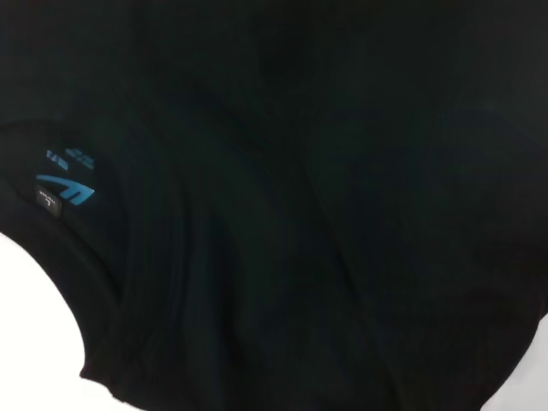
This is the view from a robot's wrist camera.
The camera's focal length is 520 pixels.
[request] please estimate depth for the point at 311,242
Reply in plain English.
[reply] It's roughly 23.3 cm from the lens.
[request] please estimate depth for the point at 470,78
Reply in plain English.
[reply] It's roughly 21.9 cm from the lens.
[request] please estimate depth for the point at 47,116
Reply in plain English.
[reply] It's roughly 28.6 cm from the lens.
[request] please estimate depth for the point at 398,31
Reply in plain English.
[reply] It's roughly 23.0 cm from the lens.
